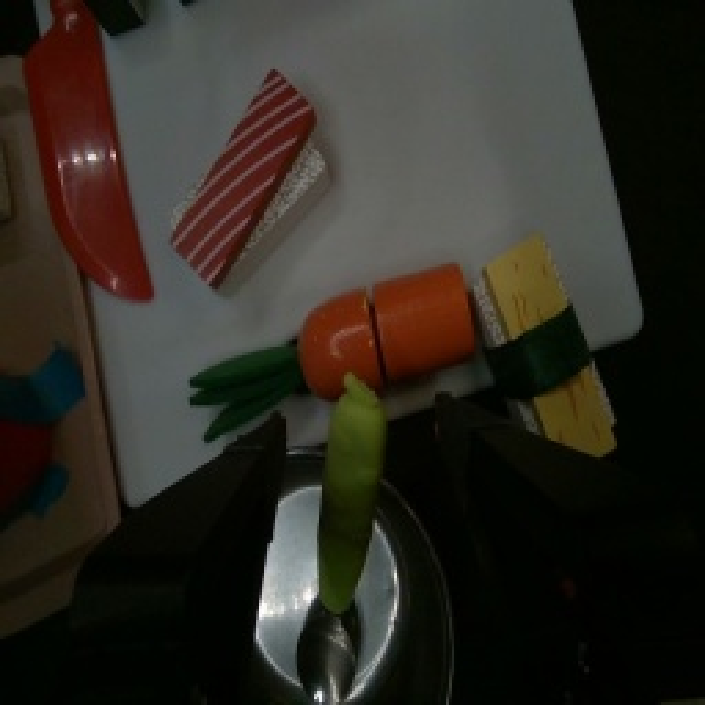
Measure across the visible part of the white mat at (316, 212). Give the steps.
Actual size ≈ 24.6 cm
Edge pixels: (147, 252), (603, 146)
Size in the image = √((603 - 147)² + (252 - 146)²) = 468 px
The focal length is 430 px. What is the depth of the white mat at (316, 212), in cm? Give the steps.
Distance from the camera = focal length · actual size / size in the image = 430 · 24.6 / 468 = 22.6 cm
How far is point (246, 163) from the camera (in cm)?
20.0
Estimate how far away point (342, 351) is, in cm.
19.1
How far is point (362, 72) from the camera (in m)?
0.229
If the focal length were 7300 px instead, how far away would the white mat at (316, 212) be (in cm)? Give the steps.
Distance from the camera = focal length · actual size / size in the image = 7300 · 24.6 / 468 = 383.7 cm
